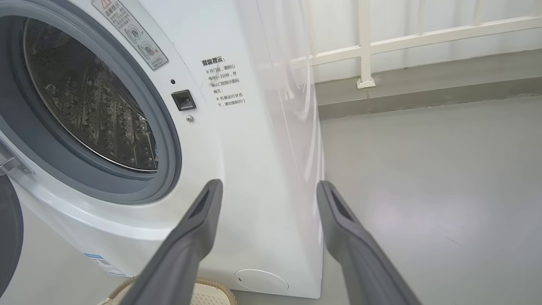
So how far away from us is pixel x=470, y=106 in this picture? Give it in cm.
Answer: Its depth is about 84.3 cm.
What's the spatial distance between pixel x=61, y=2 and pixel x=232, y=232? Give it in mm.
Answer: The distance is about 349 mm.
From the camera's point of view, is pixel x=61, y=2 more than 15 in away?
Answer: nope
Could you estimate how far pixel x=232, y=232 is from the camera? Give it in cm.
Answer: It's 36.7 cm away.
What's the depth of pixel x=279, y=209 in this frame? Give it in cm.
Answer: 31.1 cm.
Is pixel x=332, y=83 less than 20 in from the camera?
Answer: nope
